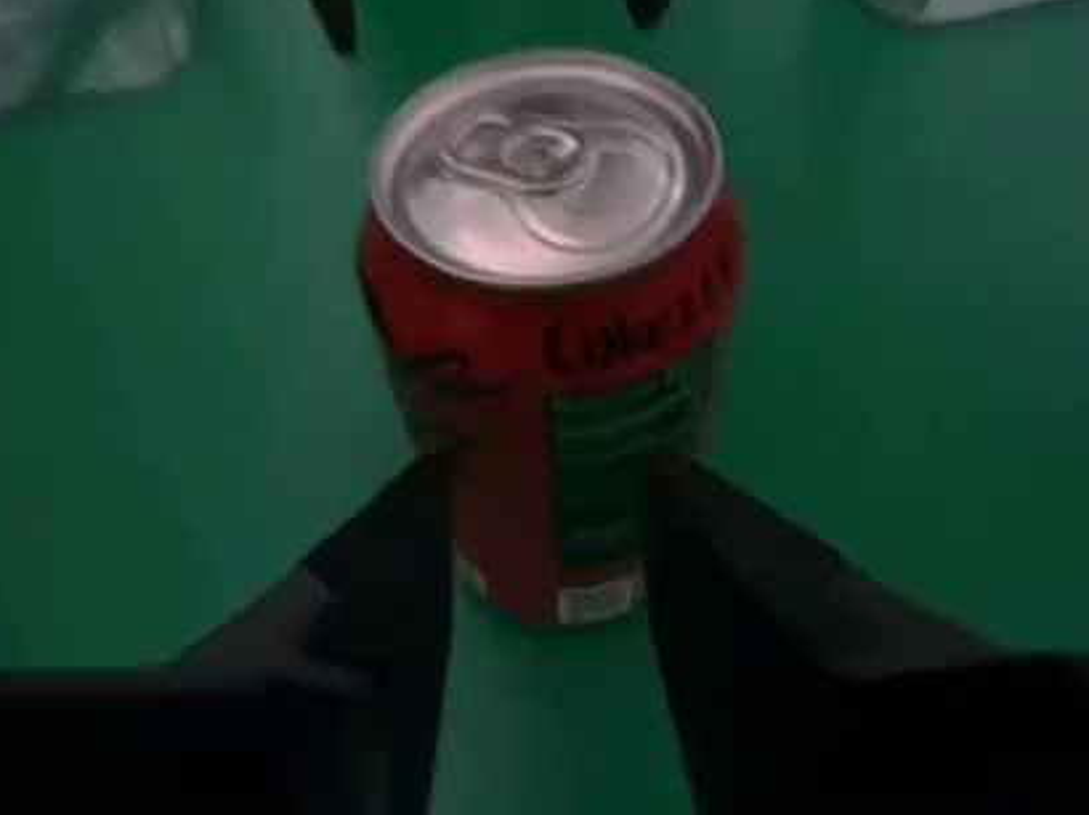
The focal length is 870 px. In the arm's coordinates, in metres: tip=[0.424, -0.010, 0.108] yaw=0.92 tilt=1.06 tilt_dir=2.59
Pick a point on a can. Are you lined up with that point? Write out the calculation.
Can: pixel (556, 338)
Going straight down, the gripper lands at: (574, 736)
Offset right in the image ≈ 0.005 m (as if seen from straight overhead; perspective puts the point's pixel left of the landing spot)
Offset up in the image ≈ 0.024 m
Image right, in the arm's axes = (cos(yaw), sin(yaw)) = (cos(0.92), sin(0.92)) = (0.606, 0.796)
Image up, in the arm's axes = (-sin(yaw), cos(yaw)) = (-0.796, 0.606)
Move = offset right × image right + offset up × image up = 0.005 × (0.606, 0.796) + 0.024 × (-0.796, 0.606) = (-0.016, 0.019) m
Goal = tip + move = (0.424, -0.010) + (-0.016, 0.019) = (0.408, 0.009) m
Length of the move = √((-0.016)² + 0.019²) = 0.025 m
Lined up (within 0.02 m)? 0.025 ≥ 0.02, so no
